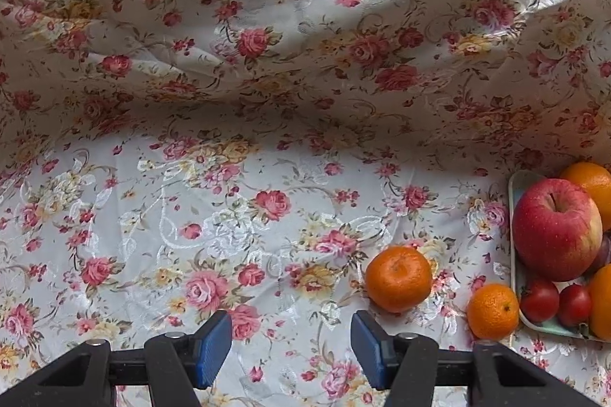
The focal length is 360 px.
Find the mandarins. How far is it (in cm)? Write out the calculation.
Location: (398, 279)
Opposite edges: (374, 303), (423, 254)
Apparent span = √((423 - 374)² + (303 - 254)²) = 69 px
Physical span ≈ 4.3 cm
Depth = focal length × physical span / apparent span = 360 × 4.3 / 69 = 22.4 cm
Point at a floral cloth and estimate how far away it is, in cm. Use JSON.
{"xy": [242, 64], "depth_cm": 22.6}
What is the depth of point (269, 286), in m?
0.232
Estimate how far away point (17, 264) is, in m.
0.224
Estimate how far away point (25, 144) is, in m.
0.272
